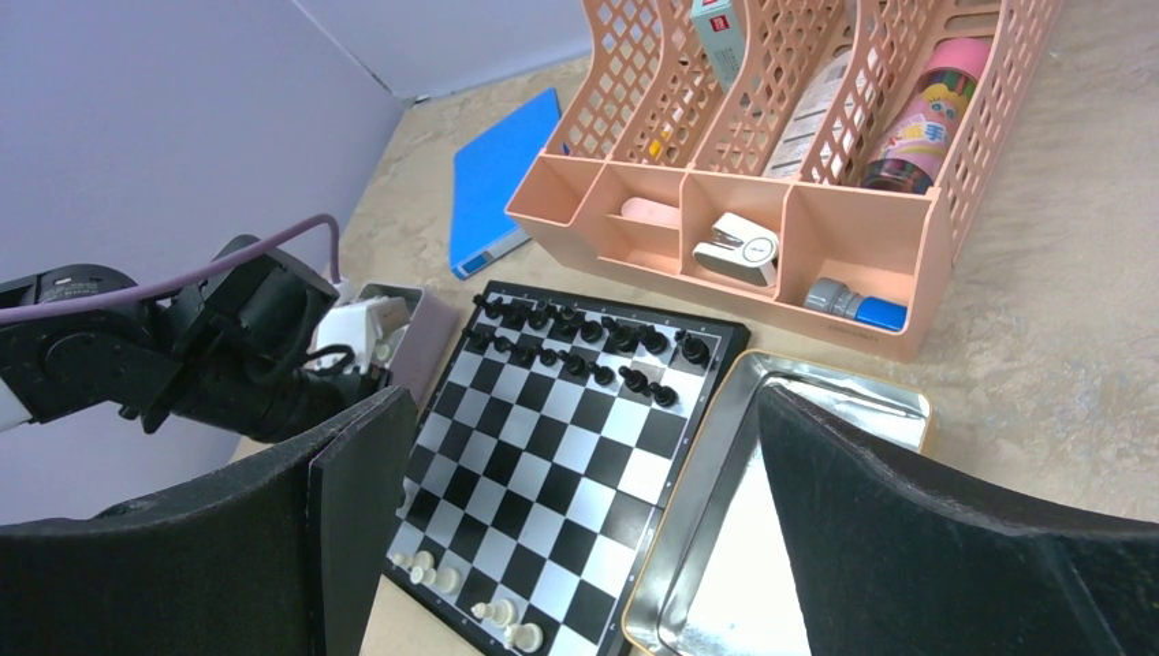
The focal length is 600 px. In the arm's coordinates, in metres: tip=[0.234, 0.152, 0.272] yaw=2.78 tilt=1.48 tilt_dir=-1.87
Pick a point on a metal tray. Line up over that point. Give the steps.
Metal tray: at (714, 607)
Going straight down, the gripper lands at: (831, 571)
Error right in the picture ≈ -0.072 m
Error up in the picture ≈ -0.013 m
Picture right, in the arm's axes = (cos(yaw), sin(yaw)) = (cos(2.78), sin(2.78)) = (-0.935, 0.354)
Picture up, in the arm's axes = (-sin(yaw), cos(yaw)) = (-0.354, -0.935)
Move = error right × picture right + error up × picture up = -0.072 × (-0.935, 0.354) + (-0.013) × (-0.354, -0.935) = (0.072, -0.013) m
Target = tip + move = (0.234, 0.152) + (0.072, -0.013) = (0.306, 0.139) m
Distance to move = √(0.072² + (-0.013)²) = 0.073 m
Lined up to begin with (within 0.02 m)? 0.073 ≥ 0.02, so no
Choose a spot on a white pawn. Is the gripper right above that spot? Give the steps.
White pawn: at (500, 611)
Going straight down, the gripper lands at: (831, 571)
Error right in the picture ≈ -0.222 m
Error up in the picture ≈ -0.007 m
Picture right, in the arm's axes = (cos(yaw), sin(yaw)) = (cos(2.78), sin(2.78)) = (-0.935, 0.354)
Picture up, in the arm's axes = (-sin(yaw), cos(yaw)) = (-0.354, -0.935)
Move = error right × picture right + error up × picture up = -0.222 × (-0.935, 0.354) + (-0.007) × (-0.354, -0.935) = (0.210, -0.072) m
Target = tip + move = (0.234, 0.152) + (0.210, -0.072) = (0.444, 0.080) m
Distance to move = √(0.210² + (-0.072)²) = 0.222 m
Lined up (within 0.02 m)? 0.222 ≥ 0.02, so no
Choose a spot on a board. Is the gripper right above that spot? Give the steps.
Board: at (548, 451)
Going straight down, the gripper lands at: (831, 571)
Error right in the picture ≈ -0.188 m
Error up in the picture ≈ 0.106 m
Picture right, in the arm's axes = (cos(yaw), sin(yaw)) = (cos(2.78), sin(2.78)) = (-0.935, 0.354)
Picture up, in the arm's axes = (-sin(yaw), cos(yaw)) = (-0.354, -0.935)
Move = error right × picture right + error up × picture up = -0.188 × (-0.935, 0.354) + 0.106 × (-0.354, -0.935) = (0.138, -0.166) m
Target = tip + move = (0.234, 0.152) + (0.138, -0.166) = (0.372, -0.014) m
Distance to move = √(0.138² + (-0.166)²) = 0.216 m
Lined up (within 0.02 m)? 0.216 ≥ 0.02, so no
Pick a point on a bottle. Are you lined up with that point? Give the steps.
Bottle: at (906, 157)
Going straight down, the gripper lands at: (831, 571)
Error right in the picture ≈ 0.108 m
Error up in the picture ≈ 0.231 m
Picture right, in the arm's axes = (cos(yaw), sin(yaw)) = (cos(2.78), sin(2.78)) = (-0.935, 0.354)
Picture up, in the arm's axes = (-sin(yaw), cos(yaw)) = (-0.354, -0.935)
Move = error right × picture right + error up × picture up = 0.108 × (-0.935, 0.354) + 0.231 × (-0.354, -0.935) = (-0.183, -0.178) m
Target = tip + move = (0.234, 0.152) + (-0.183, -0.178) = (0.051, -0.026) m
Distance to move = √((-0.183)² + (-0.178)²) = 0.255 m
Lined up (within 0.02 m)? 0.255 ≥ 0.02, so no
